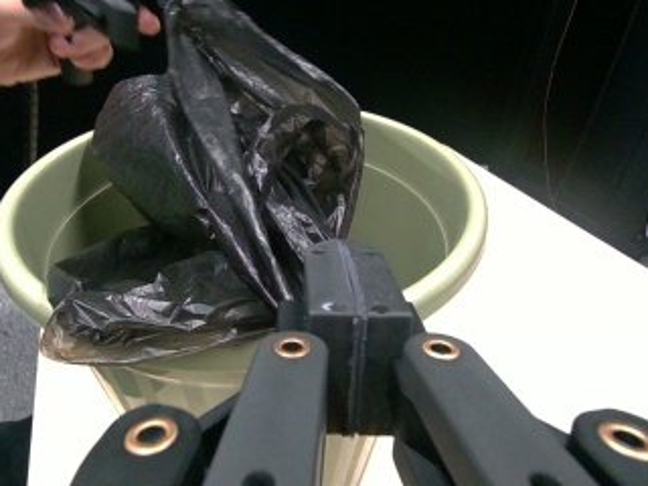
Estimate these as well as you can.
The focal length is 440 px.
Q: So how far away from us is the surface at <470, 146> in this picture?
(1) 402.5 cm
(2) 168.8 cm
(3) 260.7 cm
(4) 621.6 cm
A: 2
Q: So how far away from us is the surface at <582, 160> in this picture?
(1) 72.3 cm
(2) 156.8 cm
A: 2
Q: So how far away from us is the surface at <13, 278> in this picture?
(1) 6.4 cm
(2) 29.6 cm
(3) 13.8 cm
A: 3
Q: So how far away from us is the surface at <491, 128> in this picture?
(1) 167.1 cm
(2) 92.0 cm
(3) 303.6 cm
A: 1
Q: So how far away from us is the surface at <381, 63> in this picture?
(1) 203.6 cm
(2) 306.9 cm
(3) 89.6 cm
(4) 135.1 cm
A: 4
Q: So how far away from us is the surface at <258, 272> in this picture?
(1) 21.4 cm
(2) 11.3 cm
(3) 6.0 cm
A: 2
